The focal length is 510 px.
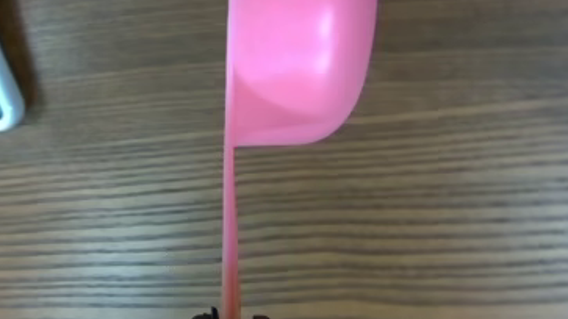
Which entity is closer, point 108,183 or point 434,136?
point 434,136

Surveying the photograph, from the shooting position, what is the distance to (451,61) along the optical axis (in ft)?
0.722

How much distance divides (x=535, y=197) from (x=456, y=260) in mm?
47

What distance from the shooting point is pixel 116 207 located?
266mm

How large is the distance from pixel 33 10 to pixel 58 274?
153 mm

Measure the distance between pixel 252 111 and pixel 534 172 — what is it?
0.172m

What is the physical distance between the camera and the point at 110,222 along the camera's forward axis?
270 millimetres

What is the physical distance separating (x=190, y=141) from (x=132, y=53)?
0.050 metres

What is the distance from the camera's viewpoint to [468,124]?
23.0 cm

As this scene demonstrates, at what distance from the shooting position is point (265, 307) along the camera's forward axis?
0.282m

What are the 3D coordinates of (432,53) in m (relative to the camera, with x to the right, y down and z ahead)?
(0.062, -0.044, 0.219)

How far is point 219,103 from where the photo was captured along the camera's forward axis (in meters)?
0.237

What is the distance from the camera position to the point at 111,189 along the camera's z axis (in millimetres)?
262

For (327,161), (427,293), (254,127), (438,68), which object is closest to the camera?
(254,127)

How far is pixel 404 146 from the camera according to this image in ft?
0.777

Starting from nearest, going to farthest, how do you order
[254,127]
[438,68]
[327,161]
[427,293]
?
[254,127]
[438,68]
[327,161]
[427,293]

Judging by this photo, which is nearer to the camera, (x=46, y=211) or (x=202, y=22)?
(x=202, y=22)

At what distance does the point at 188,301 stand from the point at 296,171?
0.104 meters

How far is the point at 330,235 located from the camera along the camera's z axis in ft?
0.850

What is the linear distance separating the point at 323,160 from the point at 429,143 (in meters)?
0.048

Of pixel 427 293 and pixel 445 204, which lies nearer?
pixel 445 204

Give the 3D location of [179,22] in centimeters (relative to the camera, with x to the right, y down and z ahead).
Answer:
(-4.7, -6.2, 22.4)

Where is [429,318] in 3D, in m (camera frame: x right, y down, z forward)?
(0.075, 0.082, 0.273)
